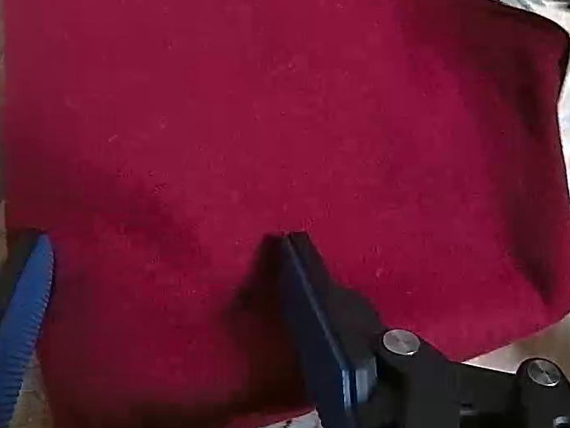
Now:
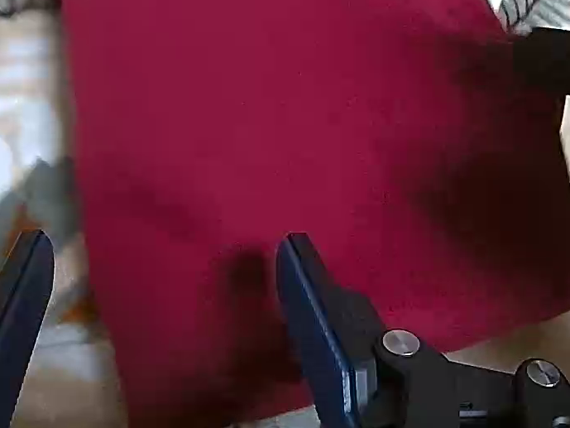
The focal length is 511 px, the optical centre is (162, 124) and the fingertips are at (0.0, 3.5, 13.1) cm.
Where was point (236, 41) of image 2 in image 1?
out of view
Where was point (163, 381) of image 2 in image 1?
[113, 386]
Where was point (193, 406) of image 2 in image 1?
[151, 417]
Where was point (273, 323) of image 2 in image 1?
[246, 323]
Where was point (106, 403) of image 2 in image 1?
[31, 414]
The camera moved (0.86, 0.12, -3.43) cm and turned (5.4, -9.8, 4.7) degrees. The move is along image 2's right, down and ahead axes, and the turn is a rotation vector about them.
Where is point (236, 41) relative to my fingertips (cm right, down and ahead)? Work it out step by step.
Match in image 1: out of view, so can't triangulate
Depth by eye ≈ 17.8 cm
Right of the camera = (x − centre x) × depth / focal length = (236 − 162) × 17.8 / 511 = 2.6 cm
Down from the camera = (y − centre y) × depth / focal length = (41 − 124) × 17.8 / 511 = -2.9 cm
Offset = (right, down, depth) − fingertips = (2.6, -2.9, 17.8) − (0.0, 3.5, 13.1) = (2.6, -6.4, 4.7) cm
Between the fingers? no
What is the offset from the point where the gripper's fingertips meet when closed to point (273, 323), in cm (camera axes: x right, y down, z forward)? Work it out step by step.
Match in image 1: (246, 323)
Lens distortion: large, but it mostly cancels out here
With the camera's turn undone = (246, 323) rotated by (-5.4, 9.8, -4.7) degrees = (365, 380)
Parallax in x = 365 − 273 = 92 px
Pixels from centre = 365 − 162 = 203 px
Depth = (focal length × move right − pixels from centre × move ahead) / parallax = (511 × 0.86 − 203 × (-3.43)) / 92 = (439.46 − (-696.29)) / 92 = 1135.75 / 92 = 12.3 cm
Right of the camera ≈ 2.9 cm
Down from the camera ≈ 5.2 cm
Offset = (right, down, depth) − fingertips = (2.9, 5.2, 12.3) − (0.0, 3.5, 13.1) = (2.9, 1.7, -0.8) cm
Between the fingers? maybe
